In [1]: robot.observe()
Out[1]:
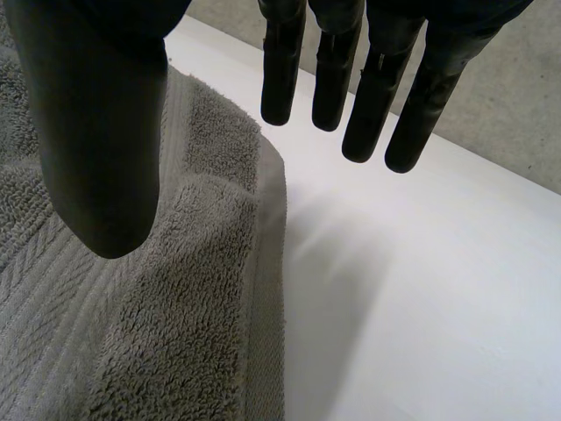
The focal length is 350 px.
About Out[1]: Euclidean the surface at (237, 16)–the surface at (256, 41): 68 millimeters
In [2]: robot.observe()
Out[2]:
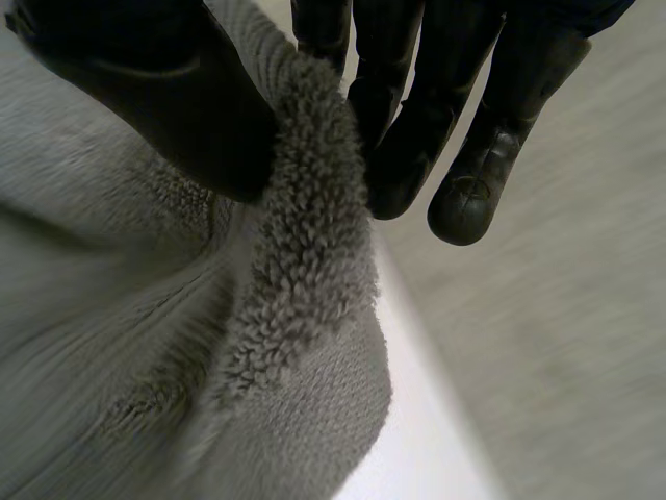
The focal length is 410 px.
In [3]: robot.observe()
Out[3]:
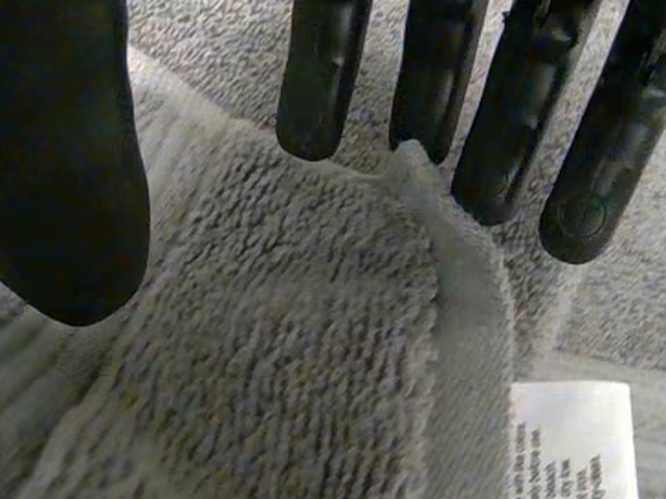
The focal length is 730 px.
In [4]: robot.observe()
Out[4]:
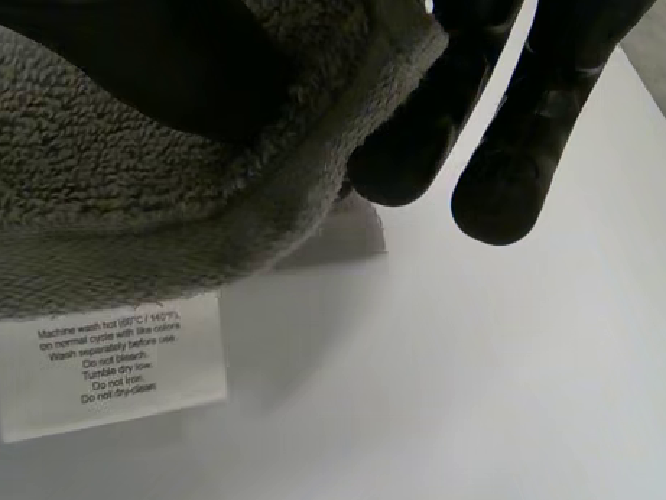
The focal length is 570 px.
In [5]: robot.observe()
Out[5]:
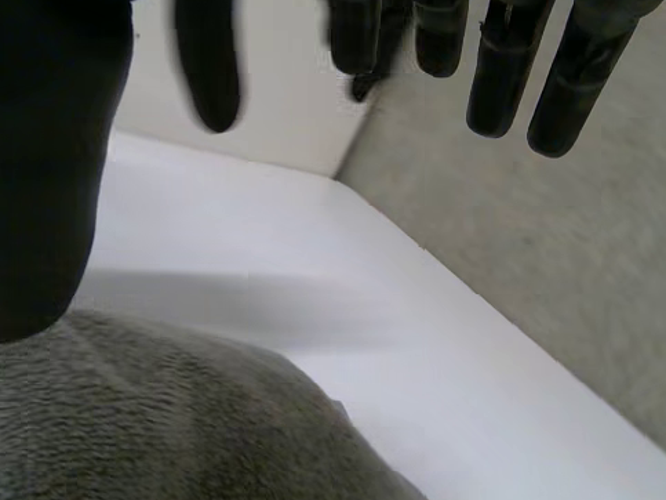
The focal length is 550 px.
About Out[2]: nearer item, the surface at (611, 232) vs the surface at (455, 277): The surface at (611, 232)
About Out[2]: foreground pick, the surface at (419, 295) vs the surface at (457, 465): The surface at (457, 465)
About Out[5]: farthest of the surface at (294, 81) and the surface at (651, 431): The surface at (294, 81)
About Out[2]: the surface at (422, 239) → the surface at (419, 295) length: 92 millimeters
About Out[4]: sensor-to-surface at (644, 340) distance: 382 millimeters
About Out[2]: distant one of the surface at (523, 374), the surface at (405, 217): The surface at (405, 217)
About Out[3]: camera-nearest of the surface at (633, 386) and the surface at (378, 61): The surface at (633, 386)
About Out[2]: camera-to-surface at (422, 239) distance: 667 millimeters
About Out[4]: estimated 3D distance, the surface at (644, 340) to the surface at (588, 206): 98 millimeters
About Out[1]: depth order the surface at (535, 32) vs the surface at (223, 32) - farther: The surface at (223, 32)
